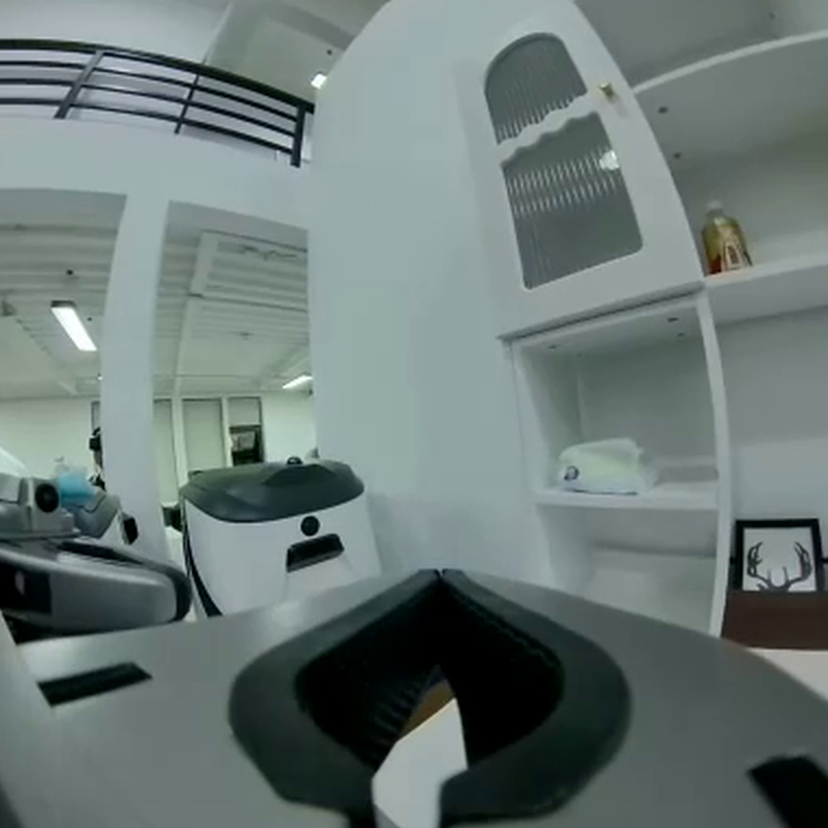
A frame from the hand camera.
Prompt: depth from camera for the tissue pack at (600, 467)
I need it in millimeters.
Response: roughly 435 mm

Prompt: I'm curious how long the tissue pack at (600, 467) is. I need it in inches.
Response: roughly 4.9 in

